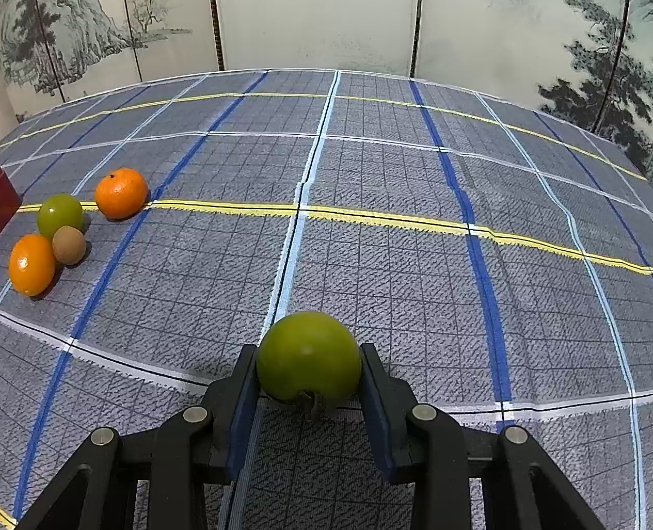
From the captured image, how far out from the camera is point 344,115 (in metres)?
0.288

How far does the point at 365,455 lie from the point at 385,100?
34.3 cm

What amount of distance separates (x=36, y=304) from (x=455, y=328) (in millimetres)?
238

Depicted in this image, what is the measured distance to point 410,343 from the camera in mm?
132

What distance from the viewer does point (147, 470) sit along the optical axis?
58 millimetres

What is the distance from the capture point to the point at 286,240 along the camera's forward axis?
0.562 ft

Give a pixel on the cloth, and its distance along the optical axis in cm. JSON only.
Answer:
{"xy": [360, 252], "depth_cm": 16.7}

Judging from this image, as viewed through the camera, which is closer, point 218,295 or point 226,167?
point 218,295

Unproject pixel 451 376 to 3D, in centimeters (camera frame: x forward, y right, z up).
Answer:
(12.2, 5.4, -4.7)

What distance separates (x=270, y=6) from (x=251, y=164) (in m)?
0.650

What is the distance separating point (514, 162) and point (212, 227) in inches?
10.44

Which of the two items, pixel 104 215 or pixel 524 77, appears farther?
pixel 524 77

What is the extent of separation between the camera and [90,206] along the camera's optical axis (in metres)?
0.195

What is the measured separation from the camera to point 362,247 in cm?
16.9

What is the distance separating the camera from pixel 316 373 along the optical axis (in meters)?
0.095

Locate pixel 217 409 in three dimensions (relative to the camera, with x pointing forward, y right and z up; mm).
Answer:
(77, -29, -39)

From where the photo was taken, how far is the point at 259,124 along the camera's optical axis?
0.889ft

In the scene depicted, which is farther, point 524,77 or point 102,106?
point 524,77
